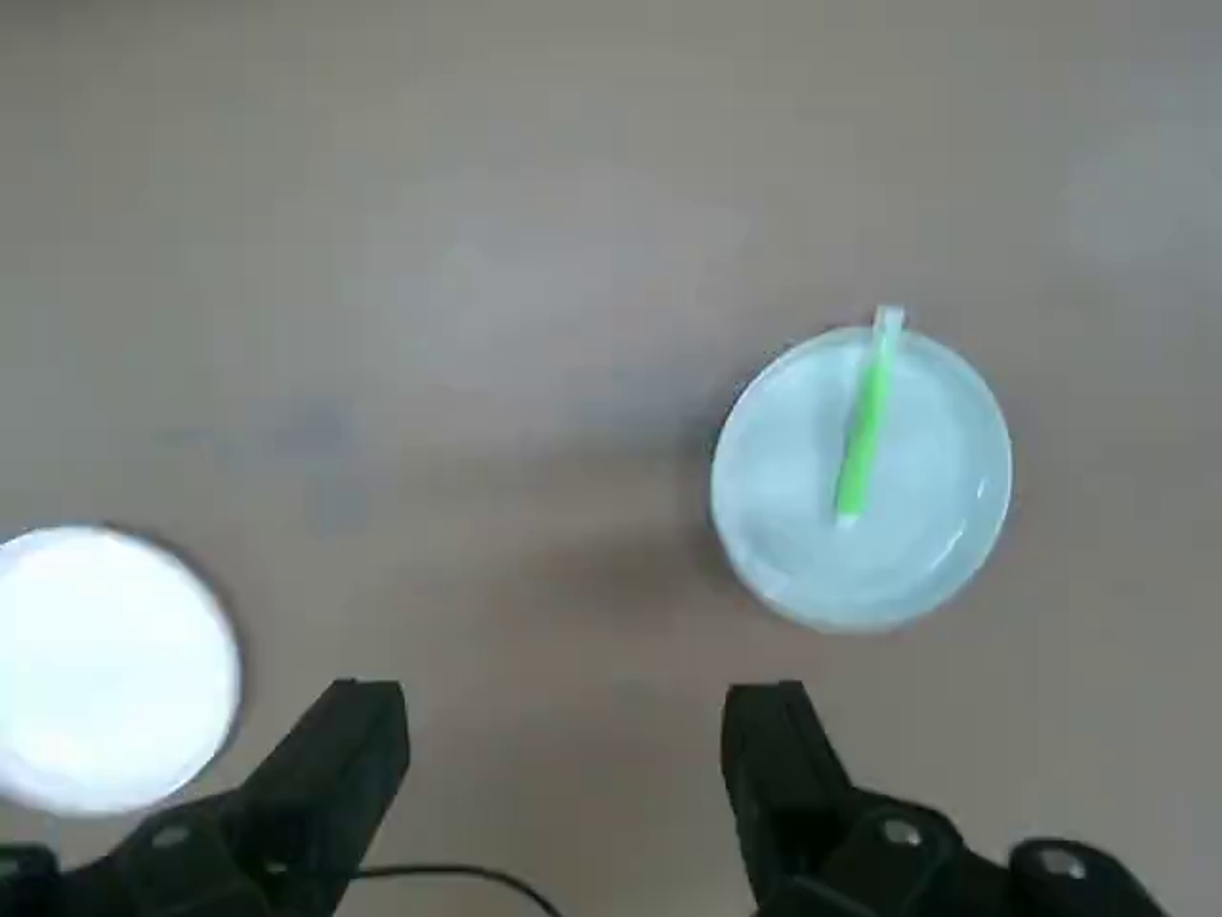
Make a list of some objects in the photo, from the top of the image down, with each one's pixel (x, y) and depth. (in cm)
green marker: [852, 484], 45.2 cm
white plate: [938, 503], 46.4 cm
white plate: [121, 677], 47.0 cm

